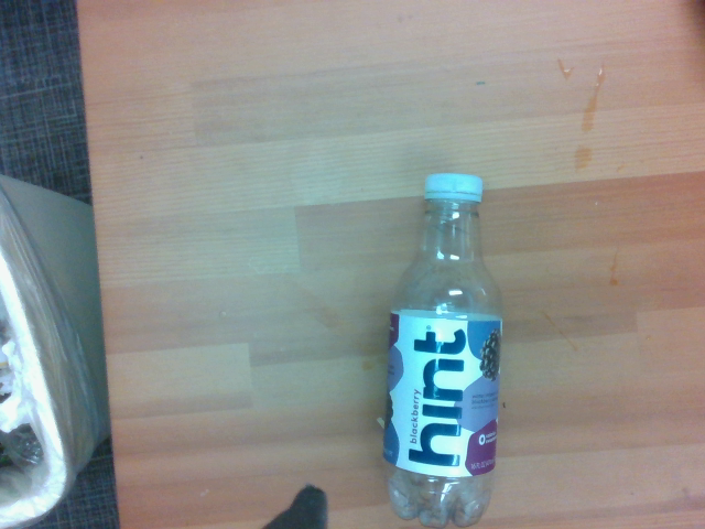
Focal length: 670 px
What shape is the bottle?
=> It is roughly cylindrical, narrowing to a neck at the top.
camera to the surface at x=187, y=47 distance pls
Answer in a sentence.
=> The depth is 421 millimetres.
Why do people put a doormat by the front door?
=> It lets people wipe dirt off their shoes before coming inside.
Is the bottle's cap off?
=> No, it's on.
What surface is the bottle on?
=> A light brown wooden surface.
